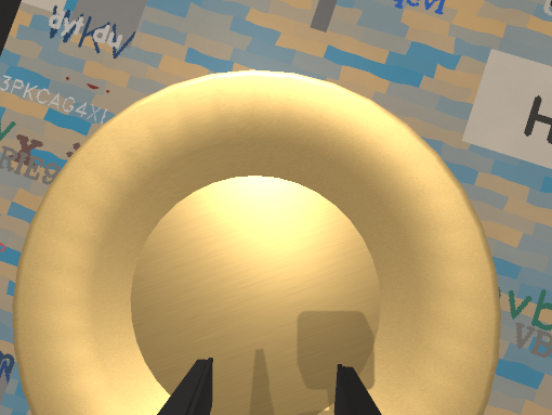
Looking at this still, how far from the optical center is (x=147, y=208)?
18.0 cm

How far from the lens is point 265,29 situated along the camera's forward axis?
190 millimetres

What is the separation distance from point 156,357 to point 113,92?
0.15 meters

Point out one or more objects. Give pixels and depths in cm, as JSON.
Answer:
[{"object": "plate", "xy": [255, 259], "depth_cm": 17.9}]

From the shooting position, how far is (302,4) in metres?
0.19

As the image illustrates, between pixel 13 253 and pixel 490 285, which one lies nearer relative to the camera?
pixel 490 285

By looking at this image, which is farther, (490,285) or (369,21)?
(369,21)

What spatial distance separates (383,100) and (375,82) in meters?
0.01

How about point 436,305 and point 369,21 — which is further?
point 369,21

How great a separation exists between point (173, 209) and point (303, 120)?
3.27 inches

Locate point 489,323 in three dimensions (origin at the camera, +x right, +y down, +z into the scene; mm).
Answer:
(97, 53, 155)

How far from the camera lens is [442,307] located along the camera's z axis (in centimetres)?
16.4

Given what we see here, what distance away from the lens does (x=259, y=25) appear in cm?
19.0

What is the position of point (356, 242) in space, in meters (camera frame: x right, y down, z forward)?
(0.042, 0.018, 0.177)

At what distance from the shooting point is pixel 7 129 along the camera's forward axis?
0.635 feet

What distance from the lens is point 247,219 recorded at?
18.1 centimetres

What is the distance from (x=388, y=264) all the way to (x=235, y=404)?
0.11 m

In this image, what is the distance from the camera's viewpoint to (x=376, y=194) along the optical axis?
0.565 feet
